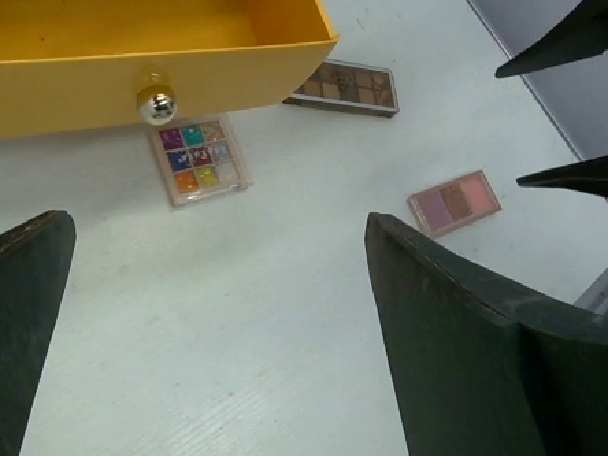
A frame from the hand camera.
From the hand's current position, the brown palette at <343, 86> is to the right.
The sideways correction needed to align the end effector with the yellow drawer at <56, 25> is 10.9 cm left.
To be level with the brown palette at <343, 86>, the gripper must still advance 31.7 cm.
Along the gripper's pointing direction, the yellow drawer at <56, 25> lies ahead of the fingertips by 19.8 cm.
In the photo, the multicoloured palette at <196, 151> is found to the left of the gripper.
The lateral correction needed for the nude palette at <445, 207> is to the right.
